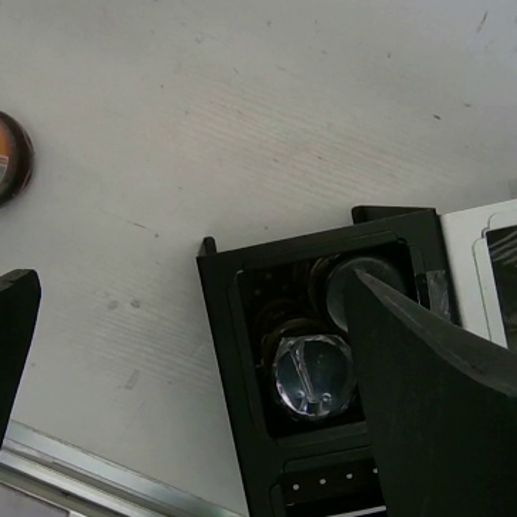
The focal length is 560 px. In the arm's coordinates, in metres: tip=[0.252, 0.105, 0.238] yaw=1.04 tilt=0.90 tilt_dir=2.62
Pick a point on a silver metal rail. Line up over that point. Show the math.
Silver metal rail: pixel (116, 483)
Spot straight below the gripper: (203, 259)
Gap right in the picture ≈ -0.065 m
Gap up in the picture ≈ -0.164 m
Picture right, in the arm's axes = (cos(yaw), sin(yaw)) = (cos(1.04), sin(1.04)) = (0.506, 0.862)
Picture up, in the arm's axes = (-sin(yaw), cos(yaw)) = (-0.862, 0.506)
Move = gap right × picture right + gap up × picture up = -0.065 × (0.506, 0.862) + (-0.164) × (-0.862, 0.506) = (0.108, -0.139) m
Target = tip + move = (0.252, 0.105) + (0.108, -0.139) = (0.360, -0.034) m
Distance to move = √(0.108² + (-0.139)²) = 0.176 m
Lined up already (within 0.02 m)? 0.176 ≥ 0.02, so no
